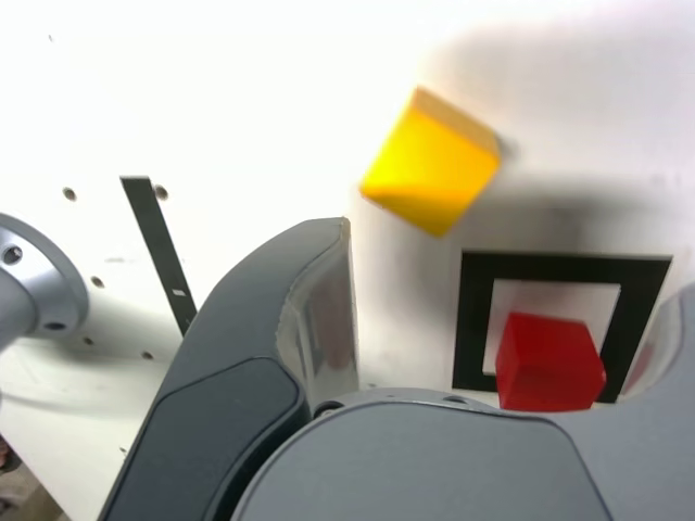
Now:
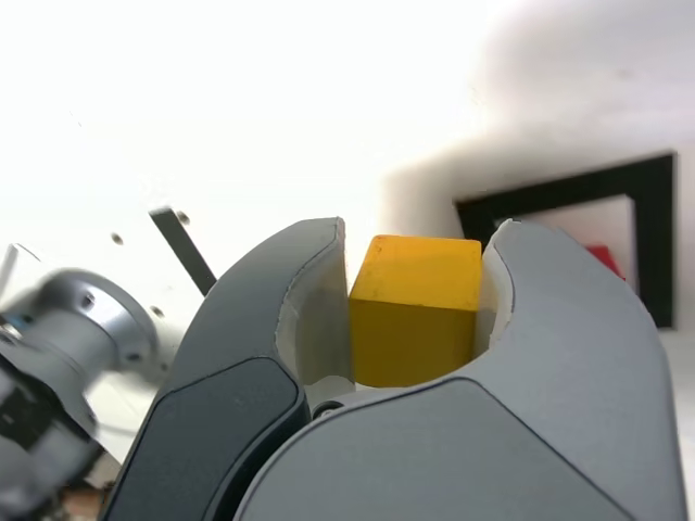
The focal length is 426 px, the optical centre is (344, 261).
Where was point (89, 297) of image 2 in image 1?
[16, 252]
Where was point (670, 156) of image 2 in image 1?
[668, 262]
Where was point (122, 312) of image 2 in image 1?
[52, 273]
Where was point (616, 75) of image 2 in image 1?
[650, 179]
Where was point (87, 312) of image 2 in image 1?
[9, 267]
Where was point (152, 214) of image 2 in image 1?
[123, 178]
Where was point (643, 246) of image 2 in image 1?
[616, 333]
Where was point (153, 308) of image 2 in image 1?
[93, 278]
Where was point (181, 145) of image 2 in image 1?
[183, 116]
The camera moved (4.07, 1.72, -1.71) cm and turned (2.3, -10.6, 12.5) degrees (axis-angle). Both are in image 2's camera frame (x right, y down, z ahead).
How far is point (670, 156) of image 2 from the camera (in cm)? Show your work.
Same point in image 1: (668, 262)
Lens distortion: small
With the camera's turn undone = (668, 262) rotated by (-2.3, 10.6, -12.5) degrees = (805, 188)
Parallax in x = 805 - 670 = 135 px
Pixels from centre = 805 - 344 = 461 px
Depth = (focal length * move right - pixels from centre * move ahead) / parallax = (426 * 4.07 - 461 * (-1.71)) / 135 = (1733.82 - (-788.31)) / 135 = 2522.13 / 135 = 18.7 cm
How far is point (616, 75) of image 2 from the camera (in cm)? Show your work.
Same point in image 1: (650, 179)
Lens distortion: small
With the camera's turn undone = (650, 179) rotated by (-2.3, 10.6, -12.5) degrees = (755, 101)
Parallax in x = 755 - 616 = 139 px
Pixels from centre = 755 - 344 = 411 px
Depth = (focal length * move right - pixels from centre * move ahead) / parallax = (426 * 4.07 - 411 * (-1.71)) / 139 = (1733.82 - (-702.81)) / 139 = 2436.63 / 139 = 17.5 cm
